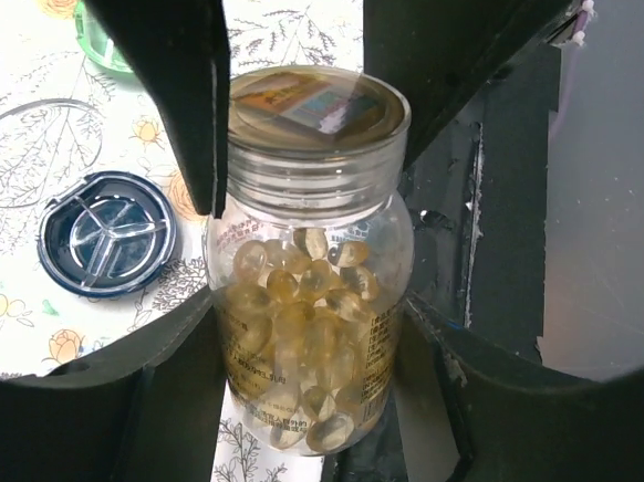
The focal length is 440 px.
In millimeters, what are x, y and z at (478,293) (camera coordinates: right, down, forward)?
(104, 35, 289)

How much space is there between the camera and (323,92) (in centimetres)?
8.7

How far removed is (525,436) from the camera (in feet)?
0.175

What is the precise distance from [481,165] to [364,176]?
26.2cm

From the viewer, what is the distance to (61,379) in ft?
0.208

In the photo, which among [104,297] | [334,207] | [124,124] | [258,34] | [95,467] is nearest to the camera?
[95,467]

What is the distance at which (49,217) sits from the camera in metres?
0.235

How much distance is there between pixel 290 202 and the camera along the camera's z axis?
0.083 metres

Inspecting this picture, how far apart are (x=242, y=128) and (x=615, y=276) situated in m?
0.330

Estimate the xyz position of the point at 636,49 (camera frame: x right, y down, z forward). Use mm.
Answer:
(276, -169, 380)

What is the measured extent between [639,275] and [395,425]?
214mm

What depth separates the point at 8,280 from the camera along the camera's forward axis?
23.8 cm

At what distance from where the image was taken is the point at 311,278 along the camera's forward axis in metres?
0.091

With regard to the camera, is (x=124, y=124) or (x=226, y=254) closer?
(x=226, y=254)

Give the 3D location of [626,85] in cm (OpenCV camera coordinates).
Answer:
(25.8, -13.2, 36.6)

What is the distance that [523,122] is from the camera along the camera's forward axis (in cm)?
33.5

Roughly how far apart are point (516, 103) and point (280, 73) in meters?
0.301

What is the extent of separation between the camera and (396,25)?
3.48 inches

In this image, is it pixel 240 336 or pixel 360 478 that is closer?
pixel 240 336

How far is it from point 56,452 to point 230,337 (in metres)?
0.056

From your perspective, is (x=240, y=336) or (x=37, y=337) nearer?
(x=240, y=336)

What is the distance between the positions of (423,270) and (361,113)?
220 millimetres

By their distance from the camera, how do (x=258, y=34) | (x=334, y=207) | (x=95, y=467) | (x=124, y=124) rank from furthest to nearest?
(x=258, y=34) → (x=124, y=124) → (x=334, y=207) → (x=95, y=467)
